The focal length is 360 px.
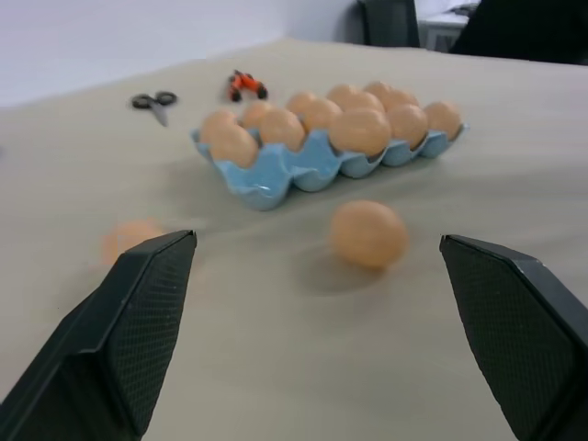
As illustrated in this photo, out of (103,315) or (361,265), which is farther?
(361,265)

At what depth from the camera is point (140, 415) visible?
67 millimetres

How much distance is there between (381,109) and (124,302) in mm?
313

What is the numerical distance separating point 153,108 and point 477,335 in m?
0.527

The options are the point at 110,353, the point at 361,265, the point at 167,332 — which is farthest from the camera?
the point at 361,265

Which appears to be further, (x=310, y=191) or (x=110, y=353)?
(x=310, y=191)

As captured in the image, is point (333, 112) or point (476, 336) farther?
point (333, 112)

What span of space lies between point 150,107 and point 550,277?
56.0cm

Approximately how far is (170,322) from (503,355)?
0.234 feet

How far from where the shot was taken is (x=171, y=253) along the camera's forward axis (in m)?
0.084

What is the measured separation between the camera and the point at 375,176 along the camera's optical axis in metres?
0.337

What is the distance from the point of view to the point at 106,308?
0.204 ft

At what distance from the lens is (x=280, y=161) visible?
27.8 cm

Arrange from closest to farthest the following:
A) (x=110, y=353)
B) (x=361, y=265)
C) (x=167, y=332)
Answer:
(x=110, y=353), (x=167, y=332), (x=361, y=265)

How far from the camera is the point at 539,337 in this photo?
0.209ft

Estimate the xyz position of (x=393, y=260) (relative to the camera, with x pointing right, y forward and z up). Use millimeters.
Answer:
(58, 204, -21)

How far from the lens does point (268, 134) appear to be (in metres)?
0.301

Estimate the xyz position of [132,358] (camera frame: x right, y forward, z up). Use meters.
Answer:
(-0.028, 0.064, -0.024)

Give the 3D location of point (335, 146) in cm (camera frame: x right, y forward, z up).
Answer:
(3.8, 30.0, 6.3)

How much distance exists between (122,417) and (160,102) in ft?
1.774

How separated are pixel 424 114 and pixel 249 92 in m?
0.316

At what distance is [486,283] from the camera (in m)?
0.080

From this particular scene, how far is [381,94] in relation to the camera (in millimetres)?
359
